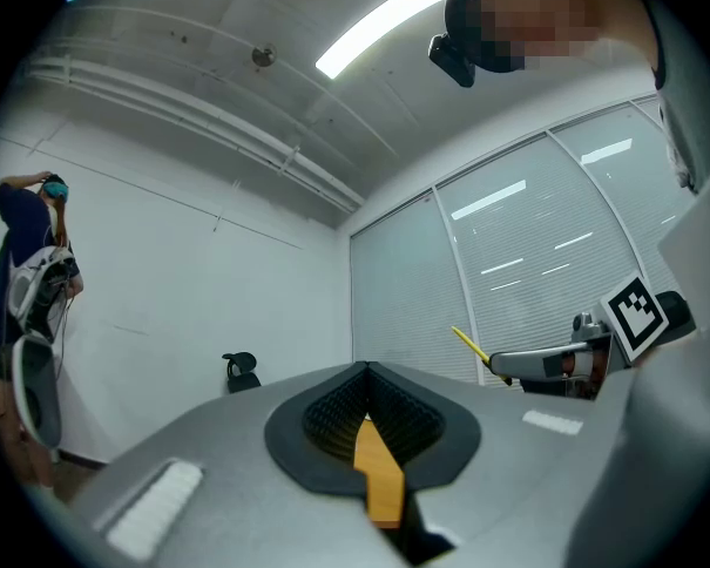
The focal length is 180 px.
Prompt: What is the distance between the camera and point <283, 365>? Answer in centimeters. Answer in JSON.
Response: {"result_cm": 136.1}

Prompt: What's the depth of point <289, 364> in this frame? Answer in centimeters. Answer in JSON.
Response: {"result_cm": 139.9}

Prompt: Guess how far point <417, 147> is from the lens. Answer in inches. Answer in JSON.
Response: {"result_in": 61.4}

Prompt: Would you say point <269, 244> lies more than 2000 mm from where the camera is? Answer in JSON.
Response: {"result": false}

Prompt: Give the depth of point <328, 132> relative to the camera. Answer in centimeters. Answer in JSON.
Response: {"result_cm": 179.3}

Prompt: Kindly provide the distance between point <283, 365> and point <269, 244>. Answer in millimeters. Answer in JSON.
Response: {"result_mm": 1087}

